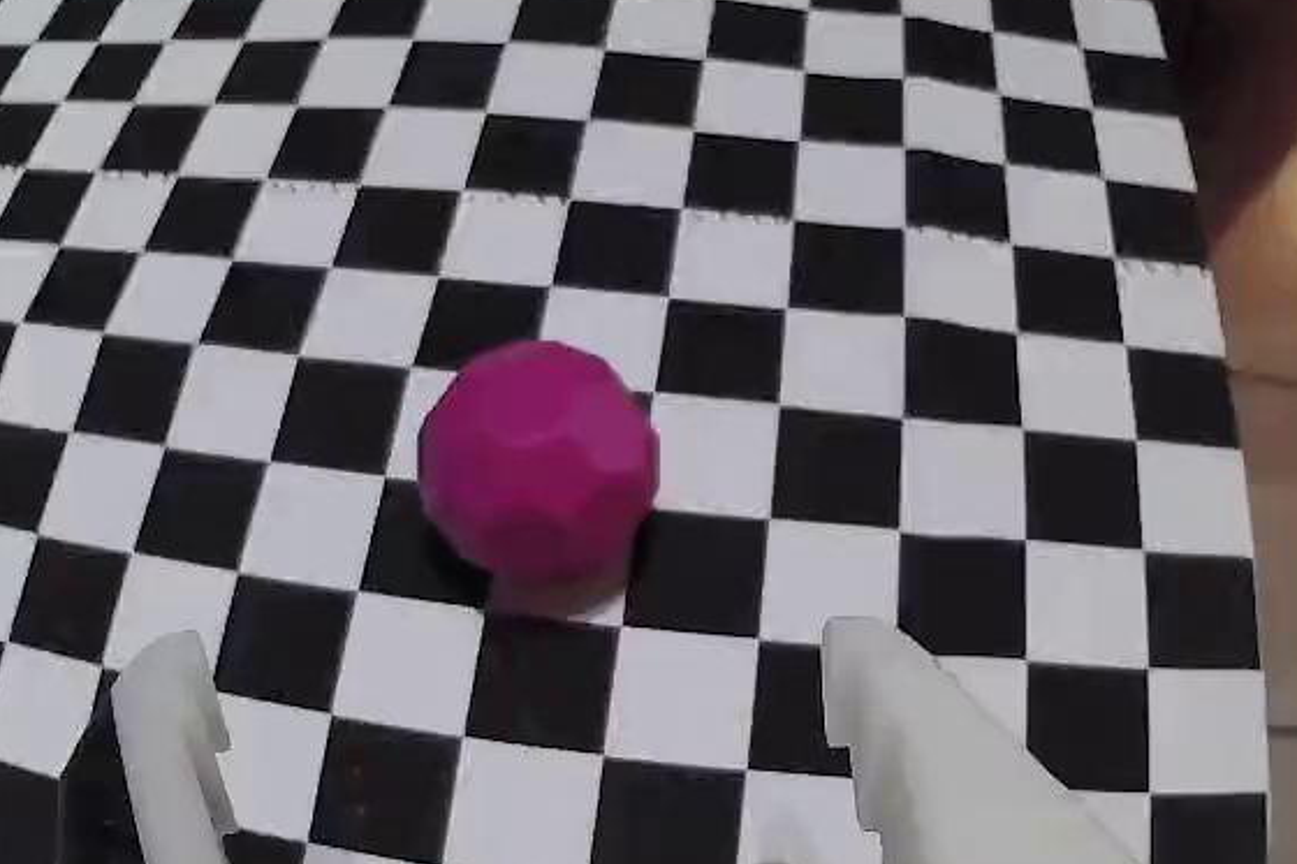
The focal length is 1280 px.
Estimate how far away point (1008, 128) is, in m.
0.238
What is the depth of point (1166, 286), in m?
0.219
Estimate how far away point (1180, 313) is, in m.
0.216
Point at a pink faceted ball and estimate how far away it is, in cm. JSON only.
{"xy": [538, 448], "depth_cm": 16.2}
